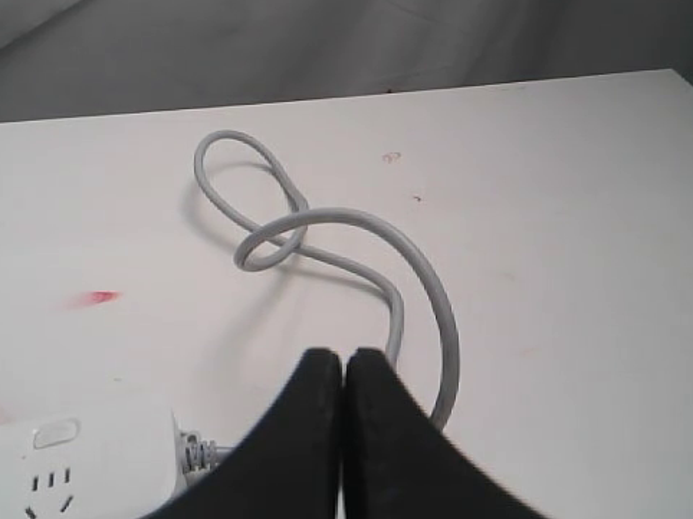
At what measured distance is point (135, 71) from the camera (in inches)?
37.62

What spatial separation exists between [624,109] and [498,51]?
391mm

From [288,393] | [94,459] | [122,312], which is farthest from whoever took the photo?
[122,312]

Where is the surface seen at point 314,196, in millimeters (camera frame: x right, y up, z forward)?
(-24, 47, 529)

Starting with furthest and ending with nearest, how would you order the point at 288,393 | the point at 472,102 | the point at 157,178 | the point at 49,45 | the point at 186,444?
the point at 49,45
the point at 472,102
the point at 157,178
the point at 186,444
the point at 288,393

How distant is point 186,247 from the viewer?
1.584 ft

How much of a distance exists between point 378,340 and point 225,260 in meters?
0.128

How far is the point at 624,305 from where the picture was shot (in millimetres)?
411

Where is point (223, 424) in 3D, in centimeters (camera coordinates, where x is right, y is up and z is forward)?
(-6.1, -8.2, 35.5)

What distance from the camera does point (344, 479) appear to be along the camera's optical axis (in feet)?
0.353

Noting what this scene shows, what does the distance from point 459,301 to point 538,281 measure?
52mm

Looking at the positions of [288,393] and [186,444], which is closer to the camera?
[288,393]

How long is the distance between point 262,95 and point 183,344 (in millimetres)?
646

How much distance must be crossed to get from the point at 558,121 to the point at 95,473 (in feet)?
1.535

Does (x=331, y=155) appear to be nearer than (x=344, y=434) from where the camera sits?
No

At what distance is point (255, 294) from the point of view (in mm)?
438

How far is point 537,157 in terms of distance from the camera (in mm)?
557

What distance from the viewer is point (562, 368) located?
37.4cm

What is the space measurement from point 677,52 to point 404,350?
2.625 feet

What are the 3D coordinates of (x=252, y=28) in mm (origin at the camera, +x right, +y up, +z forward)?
(-125, 308, 933)

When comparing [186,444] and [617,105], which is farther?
[617,105]

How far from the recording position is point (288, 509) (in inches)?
2.70

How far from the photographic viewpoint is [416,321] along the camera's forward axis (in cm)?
41.0
